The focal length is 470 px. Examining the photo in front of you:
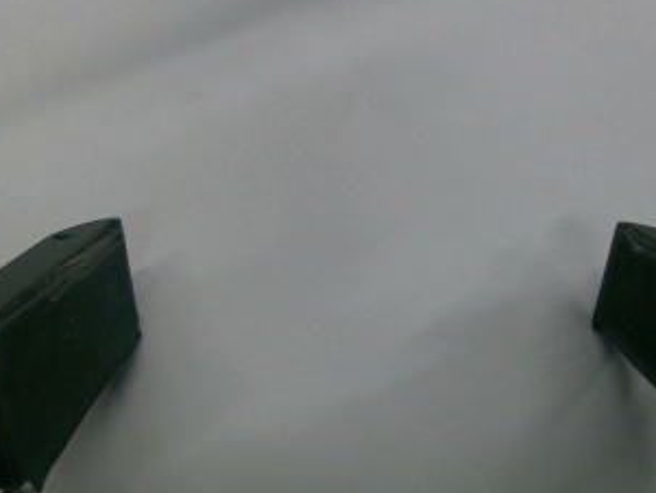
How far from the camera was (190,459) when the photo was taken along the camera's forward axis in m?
0.11

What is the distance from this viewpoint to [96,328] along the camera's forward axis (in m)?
0.08

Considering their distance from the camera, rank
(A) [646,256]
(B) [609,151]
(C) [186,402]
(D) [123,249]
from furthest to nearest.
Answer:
1. (B) [609,151]
2. (C) [186,402]
3. (D) [123,249]
4. (A) [646,256]

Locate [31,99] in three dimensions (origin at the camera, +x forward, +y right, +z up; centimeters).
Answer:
(13.8, -8.6, 4.3)

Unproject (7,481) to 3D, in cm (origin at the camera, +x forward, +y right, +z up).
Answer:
(6.4, -4.4, -3.2)

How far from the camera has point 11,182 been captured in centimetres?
13.0

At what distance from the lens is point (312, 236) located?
0.404 ft

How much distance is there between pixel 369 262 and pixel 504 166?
47 millimetres

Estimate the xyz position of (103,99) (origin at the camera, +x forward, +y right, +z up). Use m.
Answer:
(0.137, -0.065, 0.043)

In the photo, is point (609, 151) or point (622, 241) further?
point (609, 151)

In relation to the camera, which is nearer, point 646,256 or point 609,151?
point 646,256

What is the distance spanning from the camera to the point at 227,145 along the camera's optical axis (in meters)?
0.13

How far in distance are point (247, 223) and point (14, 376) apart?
6.8cm

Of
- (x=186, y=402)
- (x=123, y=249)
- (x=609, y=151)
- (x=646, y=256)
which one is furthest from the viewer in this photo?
(x=609, y=151)

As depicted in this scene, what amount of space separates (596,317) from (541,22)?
9.8cm

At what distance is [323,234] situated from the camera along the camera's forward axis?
0.12m

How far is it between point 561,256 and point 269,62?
0.10m

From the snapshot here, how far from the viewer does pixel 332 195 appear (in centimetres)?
12.7

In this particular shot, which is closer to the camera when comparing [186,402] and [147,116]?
[186,402]

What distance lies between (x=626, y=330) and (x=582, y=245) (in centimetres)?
5.6

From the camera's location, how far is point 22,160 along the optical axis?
13.2 cm

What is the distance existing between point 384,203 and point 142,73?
81 millimetres

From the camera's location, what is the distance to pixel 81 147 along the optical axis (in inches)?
5.22
